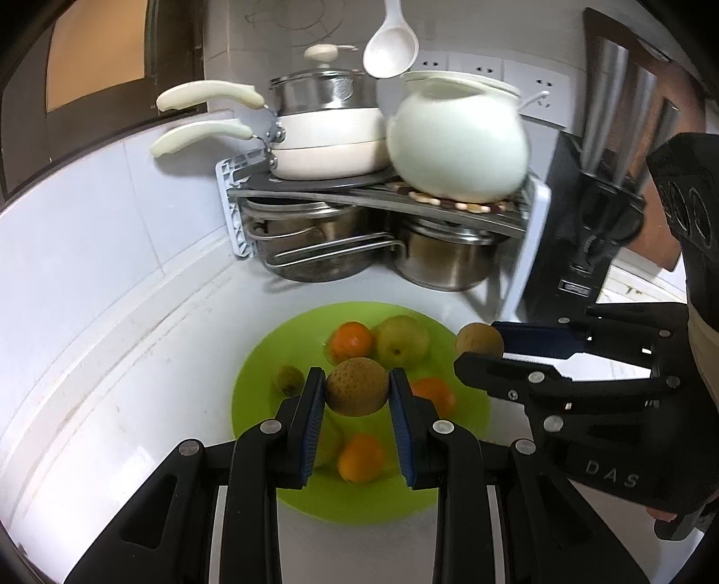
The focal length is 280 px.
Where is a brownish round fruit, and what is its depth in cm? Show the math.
Position in the image: (355, 390)
Endpoints: (326, 387), (387, 387)
Size in the image = 387 - 326 = 61 px
Physical size: about 2.5 cm
Depth = focal length * physical size / size in the image = 280 * 2.5 / 61 = 11.5 cm
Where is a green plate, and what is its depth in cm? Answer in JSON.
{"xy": [298, 341], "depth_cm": 27.4}
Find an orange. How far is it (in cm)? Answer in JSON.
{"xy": [360, 463], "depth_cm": 16.1}
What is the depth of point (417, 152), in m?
0.22
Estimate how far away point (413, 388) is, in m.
0.20
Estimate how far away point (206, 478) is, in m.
0.06
